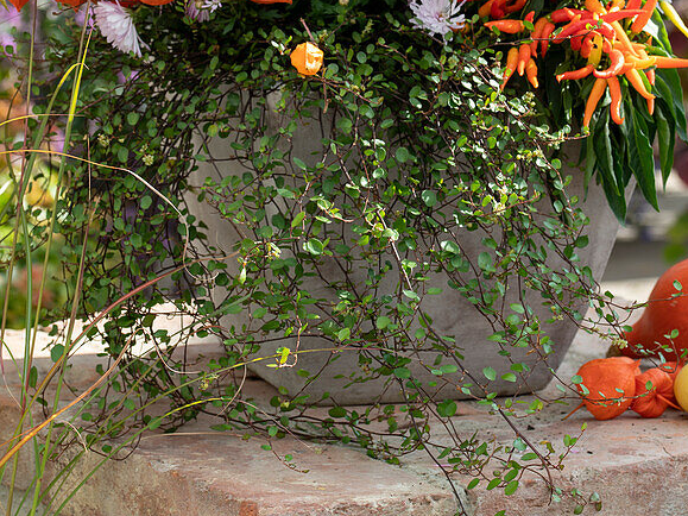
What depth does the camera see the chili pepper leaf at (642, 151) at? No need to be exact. roughly 4 ft
